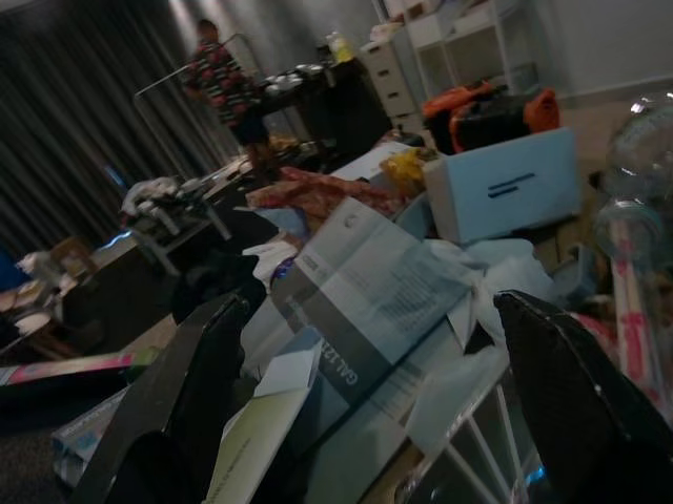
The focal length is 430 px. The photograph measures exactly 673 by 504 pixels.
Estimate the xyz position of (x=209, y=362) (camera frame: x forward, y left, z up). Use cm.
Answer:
(8.2, 2.5, -2.2)

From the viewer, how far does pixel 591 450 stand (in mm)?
69

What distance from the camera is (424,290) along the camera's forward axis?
0.977ft

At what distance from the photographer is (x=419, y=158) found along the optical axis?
0.42m

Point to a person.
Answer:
(226,79)

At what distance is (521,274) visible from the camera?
0.881 ft

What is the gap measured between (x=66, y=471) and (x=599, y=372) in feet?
0.90

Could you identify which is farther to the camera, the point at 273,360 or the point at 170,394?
the point at 273,360

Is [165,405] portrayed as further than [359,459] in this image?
No

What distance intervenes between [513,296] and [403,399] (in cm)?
17.0

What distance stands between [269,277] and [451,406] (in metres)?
0.24

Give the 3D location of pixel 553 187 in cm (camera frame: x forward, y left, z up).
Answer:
(34.0, -16.8, 4.9)

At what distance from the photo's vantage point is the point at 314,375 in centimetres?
26.5

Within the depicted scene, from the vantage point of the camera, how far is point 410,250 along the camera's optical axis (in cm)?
31.0

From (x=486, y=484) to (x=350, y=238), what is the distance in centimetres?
19.9

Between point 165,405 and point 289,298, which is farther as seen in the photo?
point 289,298

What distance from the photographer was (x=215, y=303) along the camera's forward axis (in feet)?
0.31

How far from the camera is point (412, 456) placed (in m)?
0.22

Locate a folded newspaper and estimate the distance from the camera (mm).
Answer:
(367, 303), 299 mm
